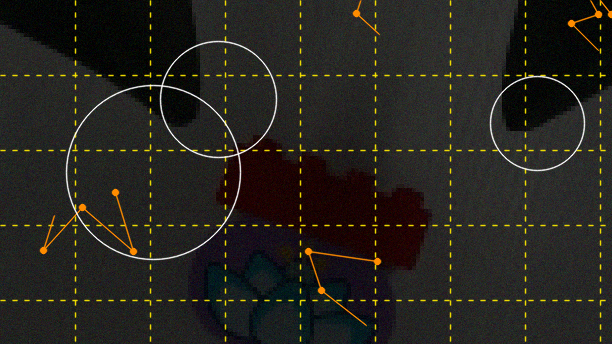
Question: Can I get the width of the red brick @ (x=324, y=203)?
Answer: It measures about 1.9 centimeters.

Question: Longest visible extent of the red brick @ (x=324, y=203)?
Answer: 6.4 centimeters end to end.

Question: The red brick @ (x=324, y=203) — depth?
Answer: The depth is 20.1 centimeters.

